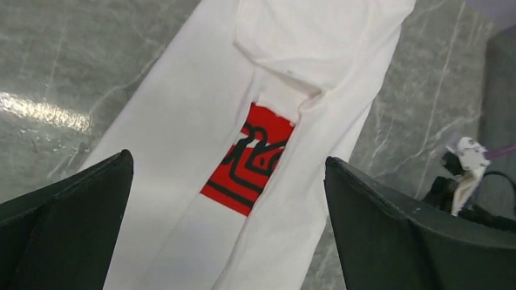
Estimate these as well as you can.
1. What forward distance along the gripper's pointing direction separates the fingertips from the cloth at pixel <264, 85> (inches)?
8.2 in.
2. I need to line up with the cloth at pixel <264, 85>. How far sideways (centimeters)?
Right 3.1 cm.
